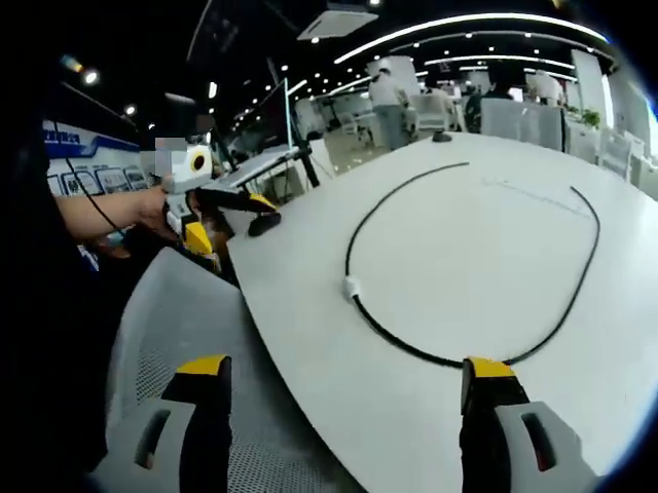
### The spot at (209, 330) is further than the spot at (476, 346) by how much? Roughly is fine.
8 cm.

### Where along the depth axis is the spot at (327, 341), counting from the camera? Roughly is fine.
25 cm.

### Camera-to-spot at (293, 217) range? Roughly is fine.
57 cm.

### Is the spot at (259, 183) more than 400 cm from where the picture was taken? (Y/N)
N.

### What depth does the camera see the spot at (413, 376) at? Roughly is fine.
18 cm.

